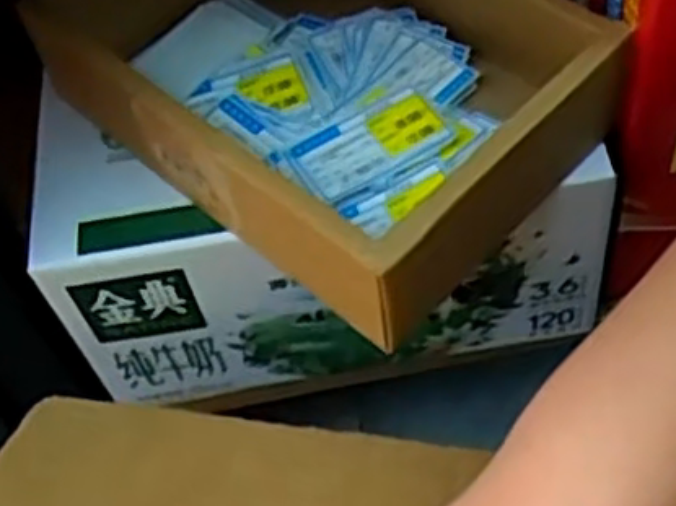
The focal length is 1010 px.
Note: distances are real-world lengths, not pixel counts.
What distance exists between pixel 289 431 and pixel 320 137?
13.9cm

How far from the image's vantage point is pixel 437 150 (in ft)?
1.574

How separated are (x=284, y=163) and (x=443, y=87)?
3.49 inches

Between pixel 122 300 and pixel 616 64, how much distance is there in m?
0.262

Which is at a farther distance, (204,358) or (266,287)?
(204,358)

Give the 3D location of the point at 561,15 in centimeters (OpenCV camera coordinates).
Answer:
(10.0, -10.6, 44.4)

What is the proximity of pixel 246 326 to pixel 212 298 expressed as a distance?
0.103 feet

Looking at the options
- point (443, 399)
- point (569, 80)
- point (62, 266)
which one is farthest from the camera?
point (443, 399)

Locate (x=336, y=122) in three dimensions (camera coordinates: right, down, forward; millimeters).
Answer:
(-1, -63, 489)

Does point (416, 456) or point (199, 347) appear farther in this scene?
point (199, 347)

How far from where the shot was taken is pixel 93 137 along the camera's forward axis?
0.524 m

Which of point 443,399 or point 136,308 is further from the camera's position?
point 443,399

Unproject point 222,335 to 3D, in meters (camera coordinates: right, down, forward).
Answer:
(-0.062, 0.044, 0.548)

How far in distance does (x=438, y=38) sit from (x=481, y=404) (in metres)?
0.307

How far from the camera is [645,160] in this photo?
49.7 cm

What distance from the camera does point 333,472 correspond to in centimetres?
44.3

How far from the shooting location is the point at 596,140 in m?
0.482

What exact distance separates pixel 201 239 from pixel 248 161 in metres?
0.077

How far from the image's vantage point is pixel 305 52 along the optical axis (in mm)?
520

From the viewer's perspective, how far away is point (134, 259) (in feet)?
1.577

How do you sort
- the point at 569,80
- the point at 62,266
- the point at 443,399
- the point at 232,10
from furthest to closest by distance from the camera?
the point at 443,399
the point at 232,10
the point at 62,266
the point at 569,80

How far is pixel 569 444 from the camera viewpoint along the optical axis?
283 mm

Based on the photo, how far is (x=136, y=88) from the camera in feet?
1.461
